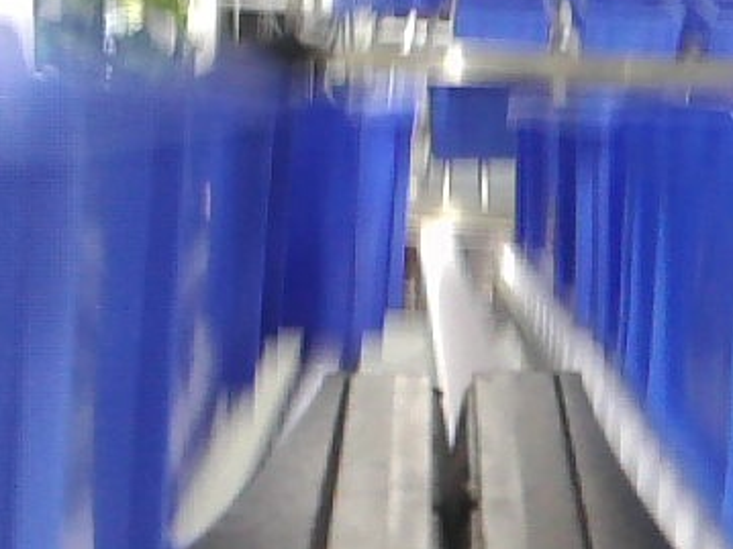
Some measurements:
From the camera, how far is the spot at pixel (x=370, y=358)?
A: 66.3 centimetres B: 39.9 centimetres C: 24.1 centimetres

A: 66.3 centimetres

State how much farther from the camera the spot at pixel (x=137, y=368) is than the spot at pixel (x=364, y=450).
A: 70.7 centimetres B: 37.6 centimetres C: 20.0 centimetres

C: 20.0 centimetres

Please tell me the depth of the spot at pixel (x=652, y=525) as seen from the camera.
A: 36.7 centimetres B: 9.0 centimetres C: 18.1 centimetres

B: 9.0 centimetres

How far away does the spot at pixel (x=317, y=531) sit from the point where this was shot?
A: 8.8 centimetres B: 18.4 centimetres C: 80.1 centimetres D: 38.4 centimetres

A: 8.8 centimetres

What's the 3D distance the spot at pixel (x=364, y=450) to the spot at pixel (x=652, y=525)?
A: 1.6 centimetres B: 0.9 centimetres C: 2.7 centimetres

C: 2.7 centimetres

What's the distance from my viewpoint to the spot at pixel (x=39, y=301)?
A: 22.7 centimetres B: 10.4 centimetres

A: 22.7 centimetres

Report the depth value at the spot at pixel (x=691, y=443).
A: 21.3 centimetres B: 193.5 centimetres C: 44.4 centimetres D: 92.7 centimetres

C: 44.4 centimetres

